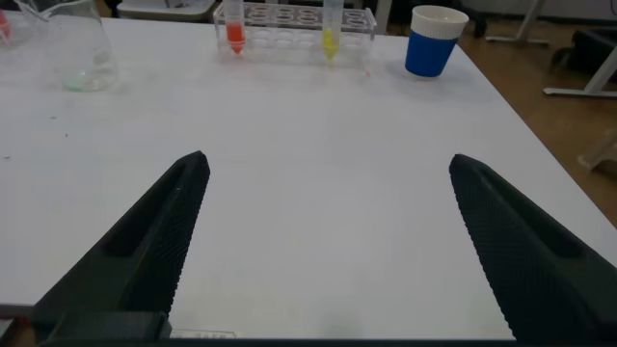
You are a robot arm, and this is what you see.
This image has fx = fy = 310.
Q1. How much distance separates the camera from the yellow tube at 331,27? I need it in inches.
A1. approx. 18.1 in

Q2. Give me the range from the camera to point 203,117. I need it in inches.
A2. approx. 15.4 in

Q3. Can you tell if point 303,138 is more than 20 in away from the camera?
A3. no

Q4. Point 351,164 and point 426,101: which of them is farther from the lens?
A4. point 426,101

Q5. Which is closer to where the photo was taken from, point 281,73 or point 198,115?
A5. point 198,115

Q6. How far is point 566,190 from me, looking through this camera? I need it in inches.
A6. approx. 13.1 in

Q7. Calculate the distance from the yellow tube at 331,27 to point 203,117. I need it in inches.
A7. approx. 9.1 in

